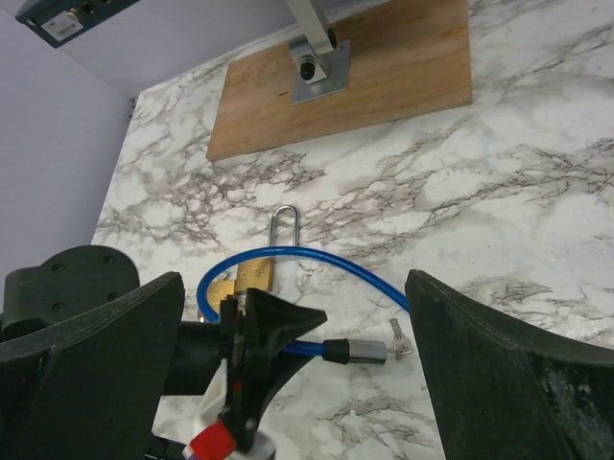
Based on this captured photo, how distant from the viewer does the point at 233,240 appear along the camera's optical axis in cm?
58.3

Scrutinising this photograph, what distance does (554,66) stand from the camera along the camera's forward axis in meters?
0.430

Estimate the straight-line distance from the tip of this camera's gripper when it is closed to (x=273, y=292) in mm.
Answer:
369

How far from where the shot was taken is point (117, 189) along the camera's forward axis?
80.9 cm

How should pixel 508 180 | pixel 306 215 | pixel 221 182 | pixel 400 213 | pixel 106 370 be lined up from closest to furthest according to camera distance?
1. pixel 106 370
2. pixel 508 180
3. pixel 400 213
4. pixel 306 215
5. pixel 221 182

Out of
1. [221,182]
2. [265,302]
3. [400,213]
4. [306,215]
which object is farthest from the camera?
[221,182]

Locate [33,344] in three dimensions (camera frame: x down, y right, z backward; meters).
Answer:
(0.025, -0.062, -0.083)

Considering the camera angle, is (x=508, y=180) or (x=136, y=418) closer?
(x=136, y=418)

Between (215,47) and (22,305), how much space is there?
712 mm

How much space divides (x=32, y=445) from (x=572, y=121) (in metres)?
0.495

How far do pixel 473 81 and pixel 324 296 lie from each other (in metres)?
0.331

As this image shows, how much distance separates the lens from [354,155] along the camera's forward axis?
52.6 cm

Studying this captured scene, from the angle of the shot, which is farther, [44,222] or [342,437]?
[44,222]

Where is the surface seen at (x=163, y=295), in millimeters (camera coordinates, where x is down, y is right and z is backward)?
(22, -50, -129)

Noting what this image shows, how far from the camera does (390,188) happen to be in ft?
1.574

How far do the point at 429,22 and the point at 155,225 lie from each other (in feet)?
1.840

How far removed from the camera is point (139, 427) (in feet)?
0.355

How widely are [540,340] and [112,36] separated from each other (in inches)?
37.23

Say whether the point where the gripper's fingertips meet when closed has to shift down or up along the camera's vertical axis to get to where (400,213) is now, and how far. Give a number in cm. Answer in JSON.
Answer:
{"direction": "up", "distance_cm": 4.3}

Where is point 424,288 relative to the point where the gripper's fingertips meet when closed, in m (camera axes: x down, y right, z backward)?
(-0.001, 0.044, 0.024)

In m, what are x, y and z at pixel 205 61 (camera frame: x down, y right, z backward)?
(-0.373, -0.227, -0.818)

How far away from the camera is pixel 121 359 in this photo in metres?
0.099

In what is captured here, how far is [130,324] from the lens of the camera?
105 millimetres

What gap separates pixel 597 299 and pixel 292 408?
1.090ft

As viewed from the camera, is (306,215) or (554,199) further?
(306,215)

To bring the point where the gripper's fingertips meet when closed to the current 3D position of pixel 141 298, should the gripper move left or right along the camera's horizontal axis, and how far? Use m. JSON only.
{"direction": "left", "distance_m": 0.046}

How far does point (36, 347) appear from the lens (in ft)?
0.263
